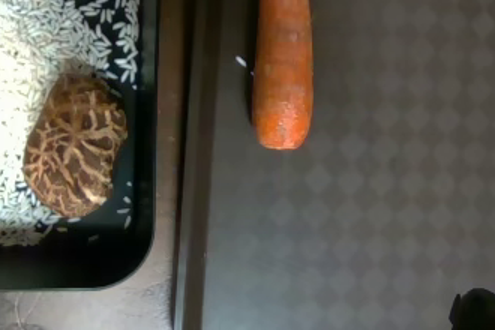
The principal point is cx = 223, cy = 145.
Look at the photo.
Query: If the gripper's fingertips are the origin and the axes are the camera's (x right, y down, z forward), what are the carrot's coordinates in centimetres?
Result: (2.8, -5.3, 12.8)
